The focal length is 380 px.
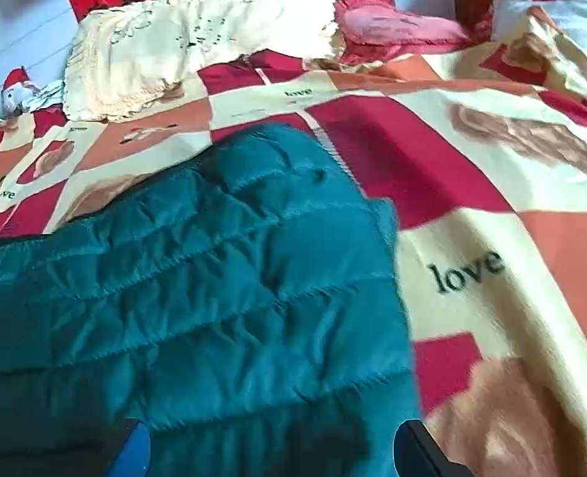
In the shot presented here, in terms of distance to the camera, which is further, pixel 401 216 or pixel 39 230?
pixel 39 230

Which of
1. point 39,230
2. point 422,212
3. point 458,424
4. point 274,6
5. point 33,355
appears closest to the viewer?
point 33,355

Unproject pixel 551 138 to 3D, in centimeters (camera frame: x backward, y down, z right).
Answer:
(-39.8, -14.9, 32.7)

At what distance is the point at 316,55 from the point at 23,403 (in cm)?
92.6

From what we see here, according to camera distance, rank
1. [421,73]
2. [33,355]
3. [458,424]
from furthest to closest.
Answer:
[421,73] > [458,424] > [33,355]

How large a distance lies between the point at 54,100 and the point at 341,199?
1019mm

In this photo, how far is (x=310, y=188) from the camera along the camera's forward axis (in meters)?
0.213

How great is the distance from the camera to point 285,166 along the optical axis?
0.229 metres

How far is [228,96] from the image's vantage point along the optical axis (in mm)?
811

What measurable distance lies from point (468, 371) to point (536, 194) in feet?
0.683

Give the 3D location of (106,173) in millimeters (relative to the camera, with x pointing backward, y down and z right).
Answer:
(-531, -112, -280)

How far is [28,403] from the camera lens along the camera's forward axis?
5.30 inches

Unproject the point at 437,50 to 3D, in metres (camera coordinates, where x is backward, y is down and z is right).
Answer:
(-0.720, -0.423, 0.311)

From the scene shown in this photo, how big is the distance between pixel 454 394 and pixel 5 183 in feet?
2.882

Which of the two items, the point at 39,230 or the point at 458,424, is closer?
the point at 458,424

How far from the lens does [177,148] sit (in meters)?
0.512

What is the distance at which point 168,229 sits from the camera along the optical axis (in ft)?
0.694

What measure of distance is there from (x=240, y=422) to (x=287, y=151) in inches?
6.55

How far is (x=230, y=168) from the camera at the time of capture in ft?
0.766

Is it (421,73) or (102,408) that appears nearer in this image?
(102,408)

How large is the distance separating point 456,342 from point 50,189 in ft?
2.080

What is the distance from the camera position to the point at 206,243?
194 millimetres

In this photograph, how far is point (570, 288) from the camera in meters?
0.226
